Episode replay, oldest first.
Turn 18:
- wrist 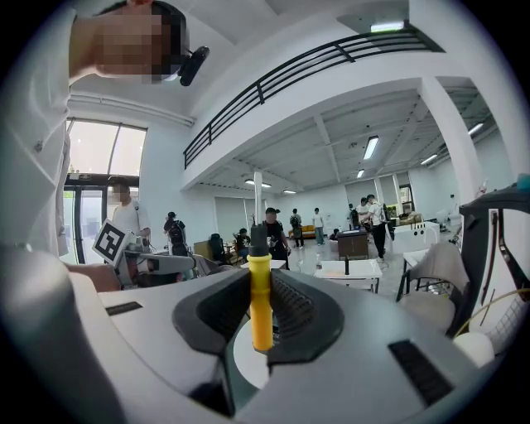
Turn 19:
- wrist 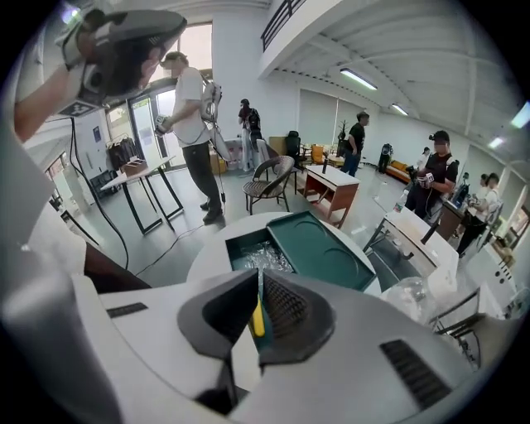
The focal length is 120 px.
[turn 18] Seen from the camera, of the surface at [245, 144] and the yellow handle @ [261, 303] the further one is the surface at [245, 144].
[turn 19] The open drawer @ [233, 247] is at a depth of 0.32 metres.
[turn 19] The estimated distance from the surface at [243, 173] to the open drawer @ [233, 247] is 2.92 metres.
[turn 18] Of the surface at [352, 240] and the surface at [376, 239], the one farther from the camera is the surface at [352, 240].
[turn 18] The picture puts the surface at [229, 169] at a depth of 3.34 metres.
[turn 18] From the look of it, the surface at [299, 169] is 3.96 metres from the camera.
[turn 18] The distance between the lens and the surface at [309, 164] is 3.67 metres.
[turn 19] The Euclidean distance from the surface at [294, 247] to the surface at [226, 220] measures 1.42 metres.
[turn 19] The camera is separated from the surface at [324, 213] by 1.69 metres.
